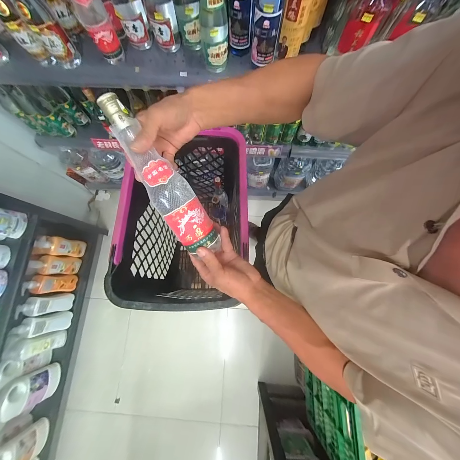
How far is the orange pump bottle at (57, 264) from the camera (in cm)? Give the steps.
Edge pixels: (27, 265), (81, 265)
Actual span ≈ 27.2 cm
Span in pixels = 81 - 27 = 54 px
Focal length ≈ 200 px
Depth = focal length × actual span / span in pixels = 200 × 27.2 / 54 = 100.7 cm
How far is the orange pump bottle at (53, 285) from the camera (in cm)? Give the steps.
Edge pixels: (22, 285), (76, 284)
Actual span ≈ 27.7 cm
Span in pixels = √((76 - 22)² + (285 - 284)²) = 54 px
Depth = focal length × actual span / span in pixels = 200 × 27.7 / 54 = 102.6 cm
